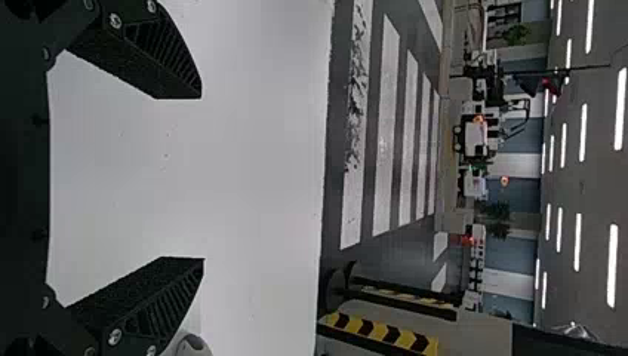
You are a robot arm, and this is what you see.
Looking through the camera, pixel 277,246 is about 57.4 cm away.
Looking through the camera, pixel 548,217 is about 1061.8 cm away.
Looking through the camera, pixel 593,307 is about 569.4 cm away.
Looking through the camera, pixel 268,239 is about 55.3 cm away.
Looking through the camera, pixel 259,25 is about 50.9 cm away.
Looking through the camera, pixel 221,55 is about 44.4 cm away.
